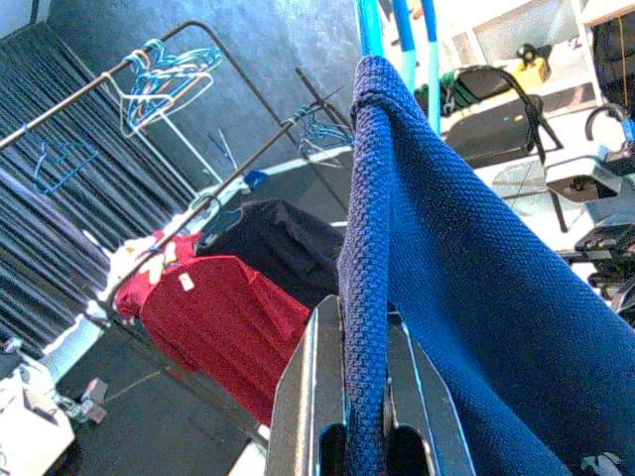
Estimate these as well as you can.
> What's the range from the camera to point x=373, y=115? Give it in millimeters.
89 millimeters
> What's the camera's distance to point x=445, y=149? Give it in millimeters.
94 millimeters
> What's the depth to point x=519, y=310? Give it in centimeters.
10.5 centimeters
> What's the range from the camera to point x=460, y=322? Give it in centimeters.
11.0 centimeters
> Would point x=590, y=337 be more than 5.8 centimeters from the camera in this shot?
yes
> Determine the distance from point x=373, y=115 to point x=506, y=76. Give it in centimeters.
114.6 centimeters
